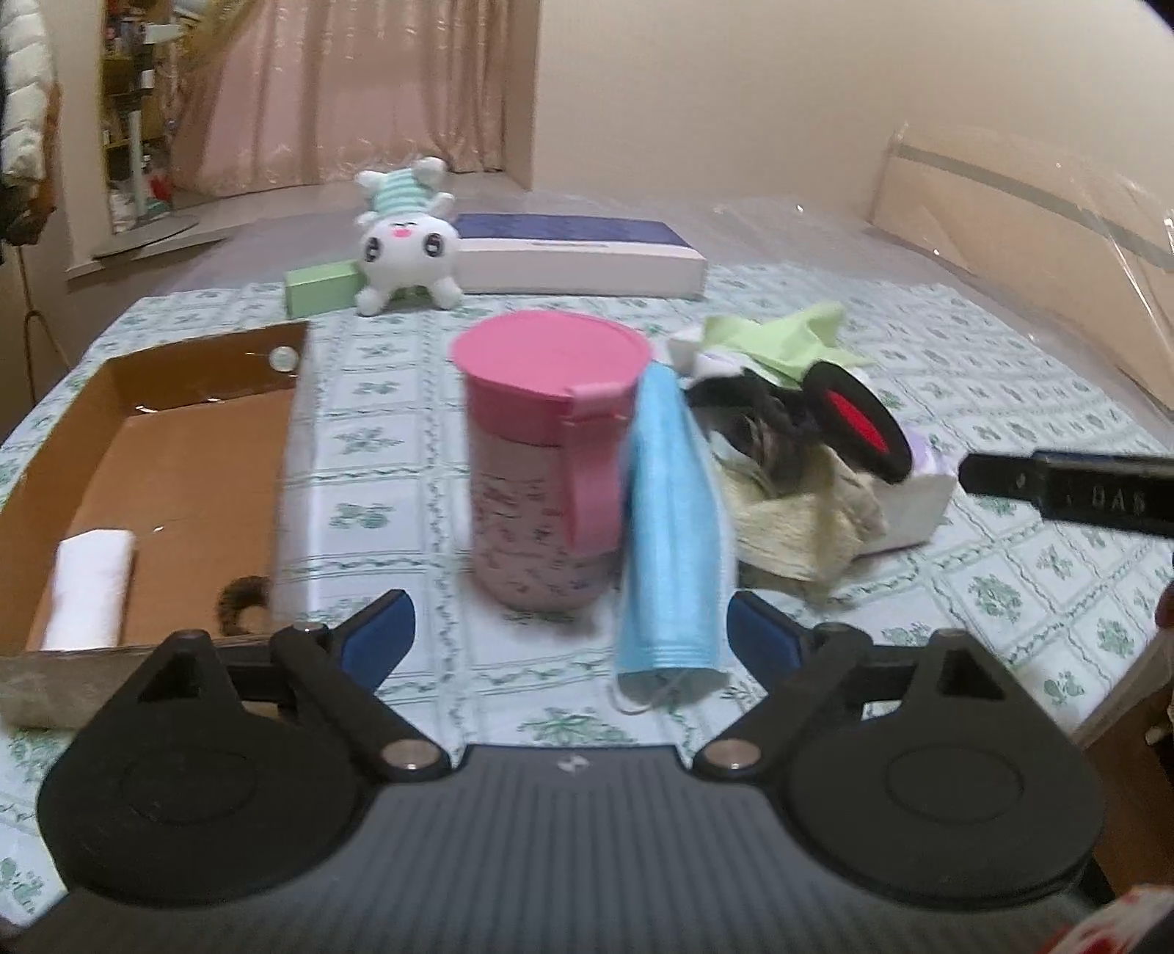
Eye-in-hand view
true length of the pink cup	15.7 centimeters.
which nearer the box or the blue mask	The blue mask.
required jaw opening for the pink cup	7.4 centimeters.
